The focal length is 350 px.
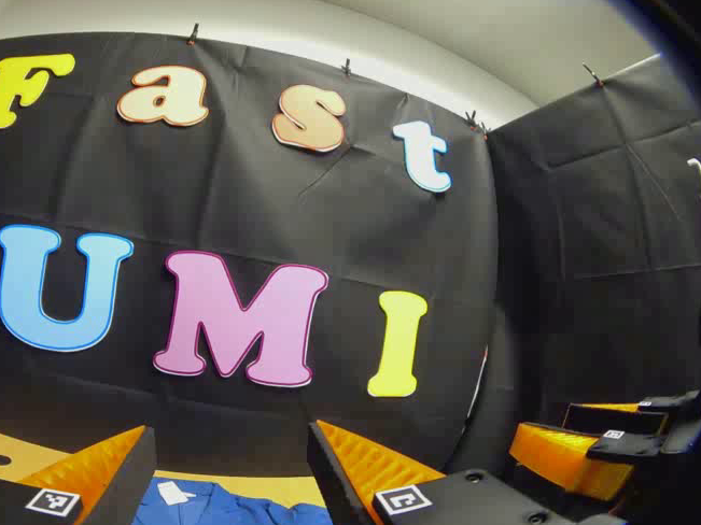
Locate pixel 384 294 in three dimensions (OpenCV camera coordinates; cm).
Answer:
(8.8, 8.7, 85.7)

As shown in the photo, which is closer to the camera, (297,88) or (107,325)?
(107,325)

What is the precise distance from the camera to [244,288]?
2.386 feet

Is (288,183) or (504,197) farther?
(504,197)

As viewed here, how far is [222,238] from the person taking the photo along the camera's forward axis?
721 millimetres

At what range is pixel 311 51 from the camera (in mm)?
1096

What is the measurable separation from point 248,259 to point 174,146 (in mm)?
361

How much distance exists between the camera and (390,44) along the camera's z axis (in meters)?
1.288

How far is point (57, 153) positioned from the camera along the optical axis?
0.570 metres

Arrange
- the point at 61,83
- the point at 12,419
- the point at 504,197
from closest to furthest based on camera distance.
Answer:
the point at 12,419 → the point at 61,83 → the point at 504,197

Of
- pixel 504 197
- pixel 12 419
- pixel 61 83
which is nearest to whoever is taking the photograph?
pixel 12 419

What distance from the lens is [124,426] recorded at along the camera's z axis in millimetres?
586

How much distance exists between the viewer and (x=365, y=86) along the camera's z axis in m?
0.956

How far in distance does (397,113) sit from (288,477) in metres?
1.209

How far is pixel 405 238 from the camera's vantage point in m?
0.902

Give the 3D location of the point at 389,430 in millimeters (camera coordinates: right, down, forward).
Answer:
(139, 502, 835)

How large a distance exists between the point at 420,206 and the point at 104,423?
3.377 ft

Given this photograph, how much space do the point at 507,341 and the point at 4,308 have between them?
4.447ft

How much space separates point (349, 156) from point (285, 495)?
0.976 m

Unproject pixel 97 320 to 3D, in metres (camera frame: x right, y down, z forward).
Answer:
(-0.536, 0.142, 0.584)

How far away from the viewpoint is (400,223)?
901 millimetres

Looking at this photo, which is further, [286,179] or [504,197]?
[504,197]

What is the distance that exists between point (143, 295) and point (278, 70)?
0.796 metres
